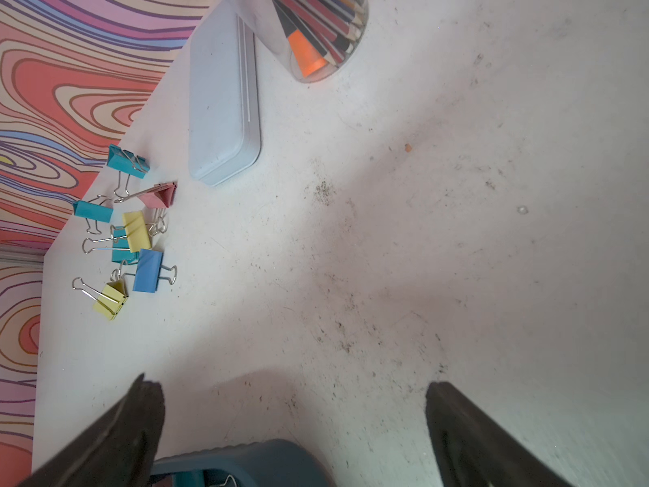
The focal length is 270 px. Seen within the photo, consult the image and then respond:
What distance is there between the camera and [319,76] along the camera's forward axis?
0.25m

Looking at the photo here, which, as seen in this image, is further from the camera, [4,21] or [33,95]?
[33,95]

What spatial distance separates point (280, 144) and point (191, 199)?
0.486ft

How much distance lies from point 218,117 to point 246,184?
72mm

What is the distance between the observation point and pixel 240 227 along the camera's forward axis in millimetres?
280

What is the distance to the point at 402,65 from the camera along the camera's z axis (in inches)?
8.52

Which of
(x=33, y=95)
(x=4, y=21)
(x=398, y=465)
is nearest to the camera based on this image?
(x=398, y=465)

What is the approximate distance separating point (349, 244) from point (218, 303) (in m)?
0.16

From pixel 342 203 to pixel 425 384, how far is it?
0.13 meters

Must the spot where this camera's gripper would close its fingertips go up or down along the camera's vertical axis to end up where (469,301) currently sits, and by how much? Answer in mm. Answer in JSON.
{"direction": "up", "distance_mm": 19}

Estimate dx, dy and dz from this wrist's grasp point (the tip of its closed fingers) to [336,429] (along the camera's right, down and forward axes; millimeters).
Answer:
(16, 72, 100)

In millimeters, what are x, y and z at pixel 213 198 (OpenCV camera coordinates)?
(-133, -50, 312)

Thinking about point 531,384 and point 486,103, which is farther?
point 486,103

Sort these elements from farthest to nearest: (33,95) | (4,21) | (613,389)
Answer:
1. (33,95)
2. (4,21)
3. (613,389)

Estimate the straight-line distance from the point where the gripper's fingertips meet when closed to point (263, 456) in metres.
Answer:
0.11

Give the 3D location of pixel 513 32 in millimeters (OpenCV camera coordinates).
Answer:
(117, -123, 182)

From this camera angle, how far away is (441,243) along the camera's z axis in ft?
0.60

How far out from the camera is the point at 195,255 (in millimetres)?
312

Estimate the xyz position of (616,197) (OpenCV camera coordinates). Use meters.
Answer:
(0.141, -0.021, 0.147)

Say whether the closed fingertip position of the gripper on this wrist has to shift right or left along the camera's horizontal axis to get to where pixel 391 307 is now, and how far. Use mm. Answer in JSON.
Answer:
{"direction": "right", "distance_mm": 53}

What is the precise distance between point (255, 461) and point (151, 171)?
0.41 meters

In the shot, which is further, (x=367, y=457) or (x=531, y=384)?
(x=367, y=457)

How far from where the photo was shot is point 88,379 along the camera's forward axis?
0.40 metres

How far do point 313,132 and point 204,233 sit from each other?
6.57 inches

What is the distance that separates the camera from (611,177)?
0.15 meters

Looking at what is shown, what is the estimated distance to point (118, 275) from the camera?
404 mm

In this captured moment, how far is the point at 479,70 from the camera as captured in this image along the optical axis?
0.618 ft
